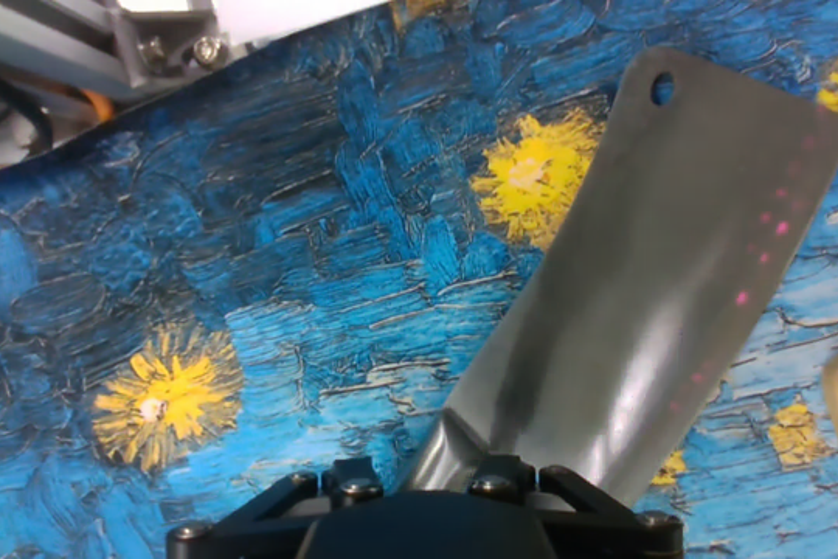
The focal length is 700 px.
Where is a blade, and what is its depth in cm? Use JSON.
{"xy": [584, 388], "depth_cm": 26.5}
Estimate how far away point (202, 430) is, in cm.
28.0
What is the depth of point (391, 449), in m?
0.274
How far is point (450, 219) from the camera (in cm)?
26.9
